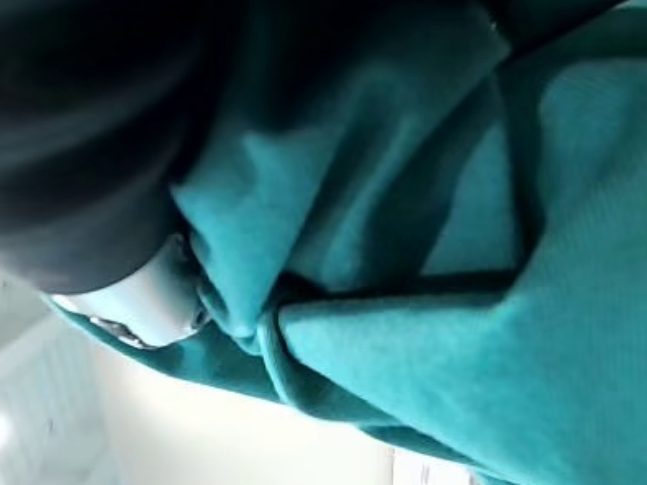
Question: what's the real distance the teal cloth seen at x=567, y=328 to the point at x=203, y=153
Tell me briefly.
Answer: Just about 5.9 centimeters.

Question: Compute the norm of the vector from the point at x=7, y=225 to the point at x=199, y=236. Tell me briefly.
Answer: I'd say 2.9 centimeters.

Question: What depth would a depth sensor at the camera report for the point at x=7, y=225? Tell me briefly.
Answer: I'd say 6.9 centimeters.

